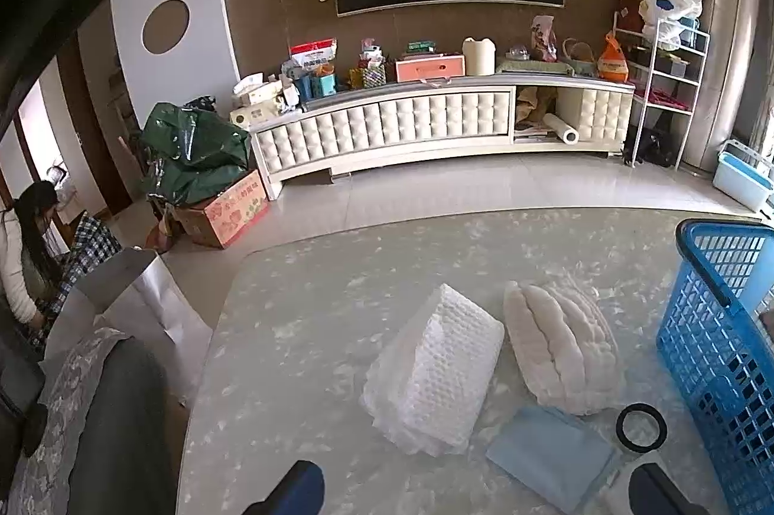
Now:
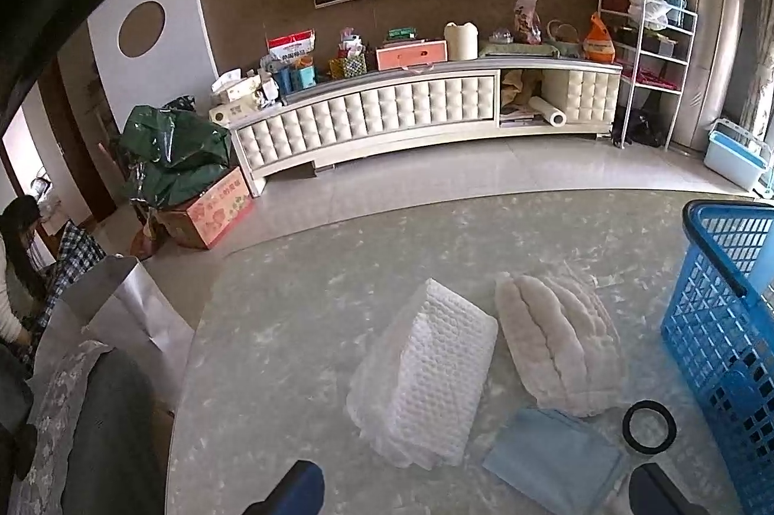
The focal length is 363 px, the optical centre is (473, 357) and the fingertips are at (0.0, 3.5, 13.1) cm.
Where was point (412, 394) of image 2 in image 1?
[425, 386]
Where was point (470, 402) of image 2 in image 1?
[476, 397]
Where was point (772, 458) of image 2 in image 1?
[754, 457]
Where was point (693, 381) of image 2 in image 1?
[684, 387]
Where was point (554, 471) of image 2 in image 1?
[551, 463]
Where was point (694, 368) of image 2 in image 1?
[685, 375]
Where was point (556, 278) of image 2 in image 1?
[560, 289]
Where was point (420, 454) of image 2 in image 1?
[429, 442]
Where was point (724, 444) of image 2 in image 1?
[711, 445]
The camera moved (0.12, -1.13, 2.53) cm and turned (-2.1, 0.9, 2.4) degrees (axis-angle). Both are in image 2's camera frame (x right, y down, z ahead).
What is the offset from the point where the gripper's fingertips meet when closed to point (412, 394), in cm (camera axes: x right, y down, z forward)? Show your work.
In image 1: (425, 386)
Lens distortion: small
With the camera's turn undone = (425, 386) rotated by (2.1, -0.9, -2.4) degrees = (420, 375)
Shift in y = 375 - 394 = -19 px
Pixels from centre = 375 - 357 = 18 px
Depth = (focal length · move down - pixels from centre · move ahead) / shift = (363 · (-1.13) - 18 · 2.53) / (-19) = (-410.19 - 45.54) / (-19) = -455.73 / (-19) = 24.0 cm
Right of the camera = (x - centre x) · depth / focal length = (412 - 473) · 24.0 / 363 = -4.0 cm
Down from the camera = (y - centre y) · depth / focal length = (394 - 357) · 24.0 / 363 = 2.4 cm
Offset = (right, down, depth) - fingertips = (-4.0, 2.4, 24.0) - (0.0, 3.5, 13.1) = (-4.0, -1.1, 10.9) cm
Between the fingers? no
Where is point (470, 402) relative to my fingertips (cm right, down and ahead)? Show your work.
In image 1: (476, 397)
Lens distortion: small
With the camera's turn undone = (476, 397) rotated by (2.1, -0.9, -2.4) degrees = (472, 384)
Shift in y = 384 - 402 = -18 px
Pixels from centre = 384 - 357 = 27 px
Depth = (focal length · move down - pixels from centre · move ahead) / shift = (363 · (-1.13) - 27 · 2.53) / (-18) = (-410.19 - 68.31) / (-18) = -478.5 / (-18) = 26.6 cm
Right of the camera = (x - centre x) · depth / focal length = (470 - 473) · 26.6 / 363 = -0.2 cm
Down from the camera = (y - centre y) · depth / focal length = (402 - 357) · 26.6 / 363 = 3.3 cm
Offset = (right, down, depth) - fingertips = (-0.2, 3.3, 26.6) - (0.0, 3.5, 13.1) = (-0.2, -0.2, 13.5) cm
Between the fingers? no
